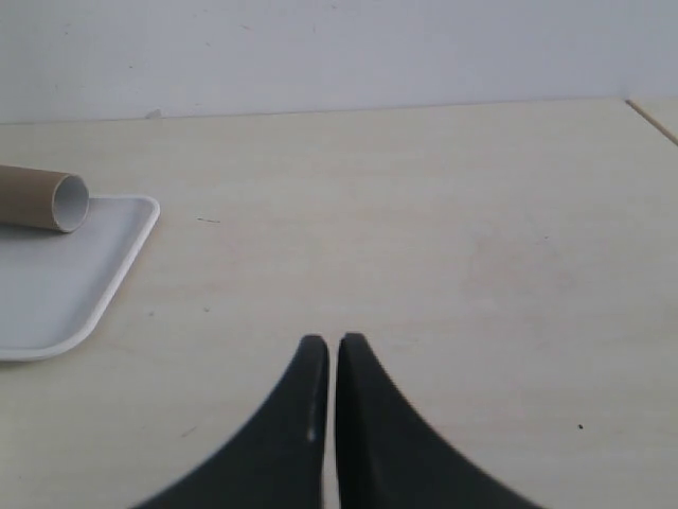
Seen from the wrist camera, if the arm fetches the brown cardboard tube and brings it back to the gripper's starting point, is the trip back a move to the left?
No.

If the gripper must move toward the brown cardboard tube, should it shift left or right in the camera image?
Left.

